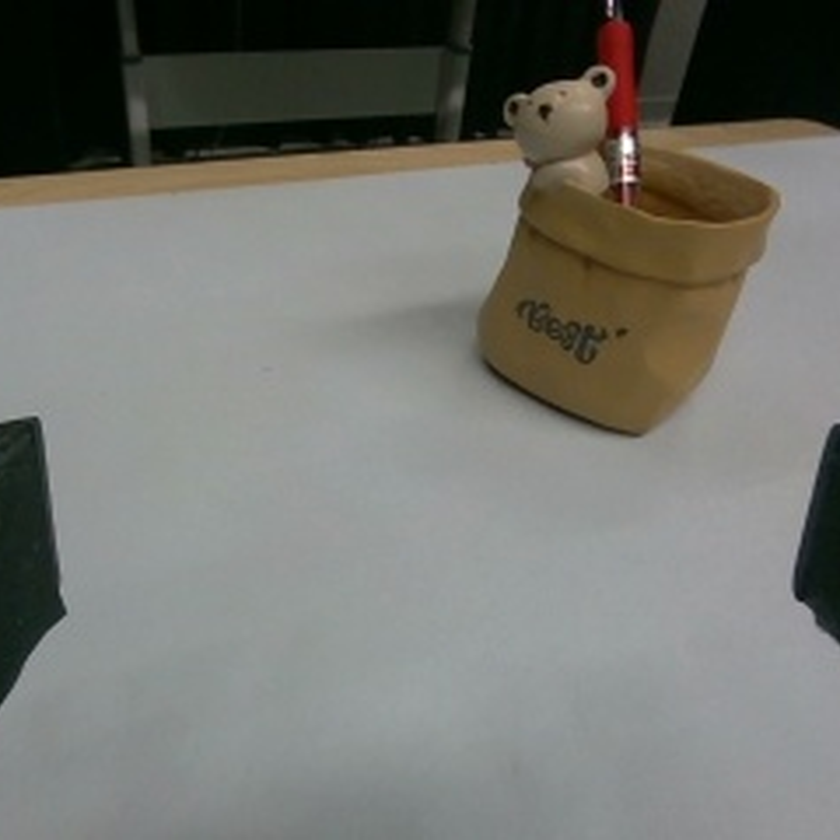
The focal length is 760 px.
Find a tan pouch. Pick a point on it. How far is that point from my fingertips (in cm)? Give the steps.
Where the fingertips would meet: pixel (418, 471), depth ≈ 11.4 cm
Tan pouch: pixel (603, 320), depth ≈ 24.0 cm
Ahead = object depth - fingertip depth = 24.0 - 11.4 = 12.6 cm
Right of the fingertips ≈ 6.9 cm
Down from the fingertips ≈ -3.9 cm
Total distance = √(ahead² + right² + down²) = √(12.6² + 6.9² + (-3.9)²) = 14.9 cm
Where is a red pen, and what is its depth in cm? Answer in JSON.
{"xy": [614, 40], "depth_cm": 25.6}
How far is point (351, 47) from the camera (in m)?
1.743
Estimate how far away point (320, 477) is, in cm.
23.8
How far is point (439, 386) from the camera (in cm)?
28.0
